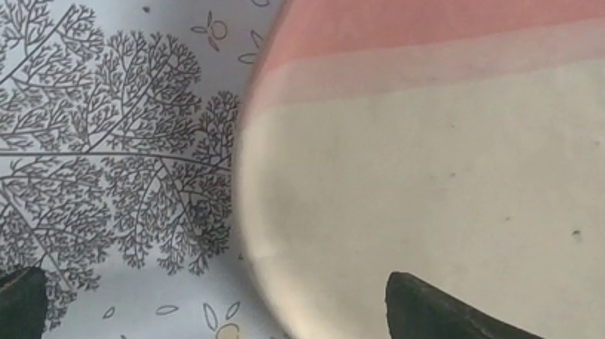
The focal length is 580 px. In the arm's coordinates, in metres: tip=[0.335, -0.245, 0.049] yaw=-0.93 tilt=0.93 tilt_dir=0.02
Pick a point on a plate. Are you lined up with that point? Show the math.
Plate: at (473, 117)
Where the gripper would land, going straight down: (152, 262)
Error right in the picture: about 0.058 m
Error up in the picture: about 0.043 m
Picture right, in the arm's axes = (cos(yaw), sin(yaw)) = (cos(-0.93), sin(-0.93)) = (0.598, -0.802)
Picture up, in the arm's axes = (-sin(yaw), cos(yaw)) = (0.802, 0.598)
Move = error right * picture right + error up * picture up = 0.058 * (0.598, -0.802) + 0.043 * (0.802, 0.598) = (0.069, -0.021) m
New position = tip + move = (0.335, -0.245) + (0.069, -0.021) = (0.404, -0.266) m
Length of the move = sqrt(0.069^2 + (-0.021)^2) = 0.072 m
Lined up (within 0.02 m)? 0.072 >= 0.02, so no
